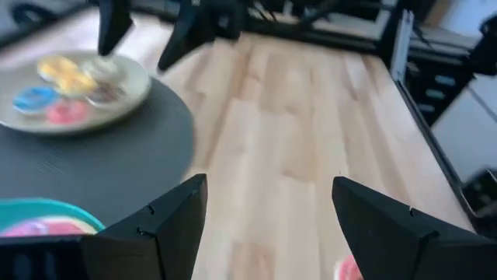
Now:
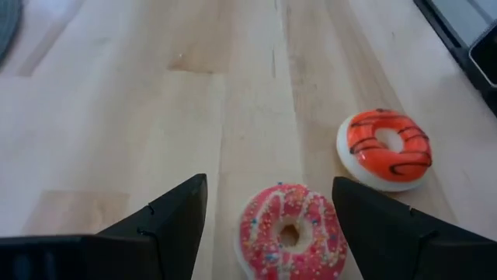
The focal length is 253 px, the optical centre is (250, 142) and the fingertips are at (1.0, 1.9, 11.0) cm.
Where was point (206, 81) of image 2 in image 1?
[304, 187]
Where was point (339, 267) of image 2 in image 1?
out of view
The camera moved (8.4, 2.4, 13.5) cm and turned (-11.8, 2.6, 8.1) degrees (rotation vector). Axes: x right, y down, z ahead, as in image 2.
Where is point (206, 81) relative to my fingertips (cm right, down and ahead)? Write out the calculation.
In image 1: (304, 187)
Lens distortion: small
Without the rotation = (304, 187) rotated by (11.8, -2.6, -8.1) degrees = (294, 127)
Disparity in x = 294 - 206 = 88 px
Pixels from centre = 294 - 250 = 44 px
Depth = (focal length * move right - pixels from centre * move ahead) / disparity = (253 * 8.4 - 44 * 13.5) / 88 = (2125.2 - 594) / 88 = 1531.2 / 88 = 17.4 cm
Right of the camera = (x - centre x) * depth / focal length = (206 - 250) * 17.4 / 253 = -3.0 cm
Down from the camera = (y - centre y) * depth / focal length = (81 - 142) * 17.4 / 253 = -4.2 cm
From the fingertips = (right, down, depth) - fingertips = (-3.0, -4.2, 17.4) - (1.0, 1.9, 11.0) = (-4.0, -6.1, 6.4) cm
Between the fingers? no
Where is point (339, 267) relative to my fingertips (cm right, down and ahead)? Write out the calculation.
In image 1: out of view, so can't triangulate
Depth by eye ≈ 9.8 cm
Right of the camera = (x - centre x) * depth / focal length = (339 - 250) * 9.8 / 253 = 3.4 cm
Down from the camera = (y - centre y) * depth / focal length = (267 - 142) * 9.8 / 253 = 4.8 cm
From the fingertips = (right, down, depth) - fingertips = (3.4, 4.8, 9.8) - (1.0, 1.9, 11.0) = (2.4, 2.9, -1.2) cm
Between the fingers? no
